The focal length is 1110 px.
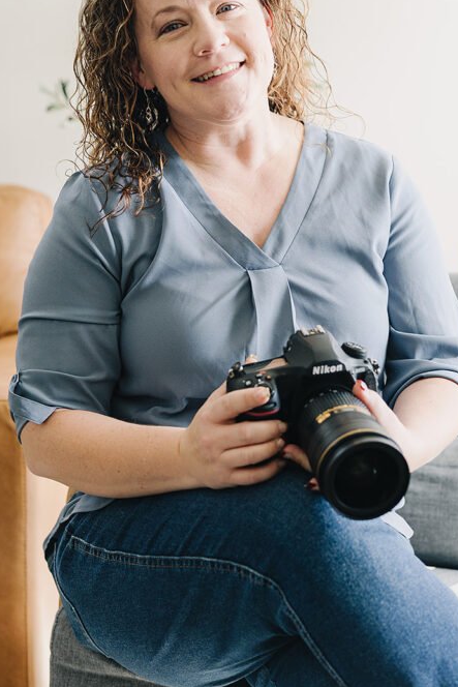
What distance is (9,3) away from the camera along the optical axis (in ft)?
8.43

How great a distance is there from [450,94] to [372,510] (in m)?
1.70

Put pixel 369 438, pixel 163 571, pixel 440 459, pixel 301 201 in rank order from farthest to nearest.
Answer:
pixel 440 459 > pixel 301 201 > pixel 163 571 > pixel 369 438

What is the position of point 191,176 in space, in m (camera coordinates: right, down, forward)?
(-0.04, -0.20, 1.32)

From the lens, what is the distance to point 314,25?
2472 millimetres

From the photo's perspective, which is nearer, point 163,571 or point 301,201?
point 163,571

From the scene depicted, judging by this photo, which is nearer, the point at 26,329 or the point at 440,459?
the point at 26,329

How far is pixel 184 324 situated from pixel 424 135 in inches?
56.1

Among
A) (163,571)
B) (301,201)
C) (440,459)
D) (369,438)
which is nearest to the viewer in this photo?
(369,438)

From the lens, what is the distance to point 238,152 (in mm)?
1366

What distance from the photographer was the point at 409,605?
0.95 meters

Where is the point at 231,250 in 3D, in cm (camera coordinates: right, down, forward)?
(0, -11, 127)

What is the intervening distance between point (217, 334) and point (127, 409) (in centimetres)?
14

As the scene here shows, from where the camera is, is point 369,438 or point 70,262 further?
point 70,262

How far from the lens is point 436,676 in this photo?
931 millimetres

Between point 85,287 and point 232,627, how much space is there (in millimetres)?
419

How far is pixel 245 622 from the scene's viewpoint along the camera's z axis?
1.04 metres

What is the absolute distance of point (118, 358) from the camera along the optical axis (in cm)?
127

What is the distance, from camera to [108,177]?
1297 mm

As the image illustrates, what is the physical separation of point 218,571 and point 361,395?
21 centimetres

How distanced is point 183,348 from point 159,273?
92 mm

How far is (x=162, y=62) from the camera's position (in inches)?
51.4

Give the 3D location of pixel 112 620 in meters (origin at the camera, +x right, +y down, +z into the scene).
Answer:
(-0.12, 0.28, 1.15)
